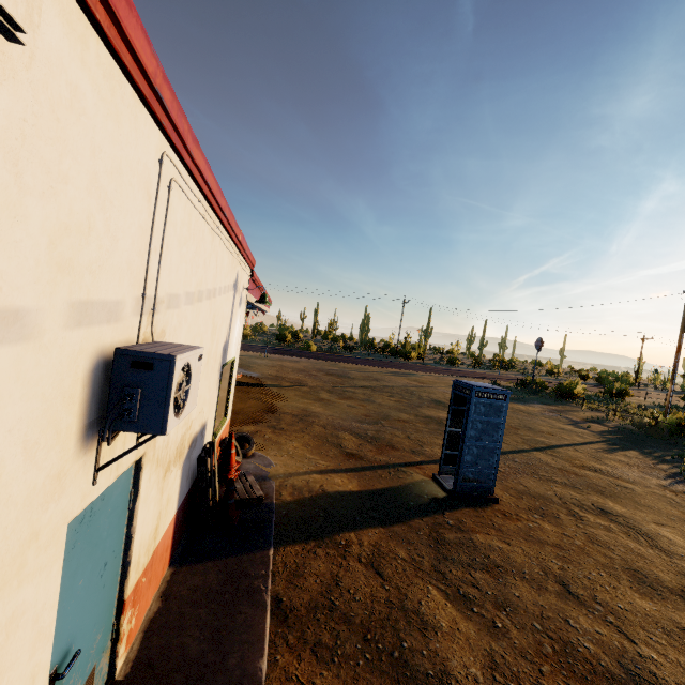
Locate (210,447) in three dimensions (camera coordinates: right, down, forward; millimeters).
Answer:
(-2298, 1832, 5953)

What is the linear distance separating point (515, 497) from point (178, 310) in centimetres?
906

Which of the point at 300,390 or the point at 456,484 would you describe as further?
the point at 300,390

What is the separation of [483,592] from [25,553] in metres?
5.71

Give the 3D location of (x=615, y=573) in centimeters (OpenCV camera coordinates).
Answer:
(487, 411, 610)

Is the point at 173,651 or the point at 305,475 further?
the point at 305,475

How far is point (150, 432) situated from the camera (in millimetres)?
2244

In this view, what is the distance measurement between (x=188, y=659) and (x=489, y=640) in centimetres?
355

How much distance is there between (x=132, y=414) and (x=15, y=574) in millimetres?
882

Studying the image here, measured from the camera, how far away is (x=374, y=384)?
23031 mm

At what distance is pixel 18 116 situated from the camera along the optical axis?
4.21ft

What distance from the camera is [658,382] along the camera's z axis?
218ft

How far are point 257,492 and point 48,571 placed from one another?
516cm

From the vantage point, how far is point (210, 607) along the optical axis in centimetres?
416

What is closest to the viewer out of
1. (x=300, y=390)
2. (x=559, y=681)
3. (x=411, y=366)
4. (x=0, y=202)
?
(x=0, y=202)

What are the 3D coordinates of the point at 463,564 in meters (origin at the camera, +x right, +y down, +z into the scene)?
(2.03, 3.70, 5.71)

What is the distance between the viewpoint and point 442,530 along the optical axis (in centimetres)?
666

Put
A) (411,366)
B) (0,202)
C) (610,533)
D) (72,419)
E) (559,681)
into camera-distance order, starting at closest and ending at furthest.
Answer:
(0,202) < (72,419) < (559,681) < (610,533) < (411,366)

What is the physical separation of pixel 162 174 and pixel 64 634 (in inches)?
129

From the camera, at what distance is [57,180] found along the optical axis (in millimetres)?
1529

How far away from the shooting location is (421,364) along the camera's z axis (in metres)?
43.5

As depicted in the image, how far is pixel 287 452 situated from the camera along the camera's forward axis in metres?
9.49
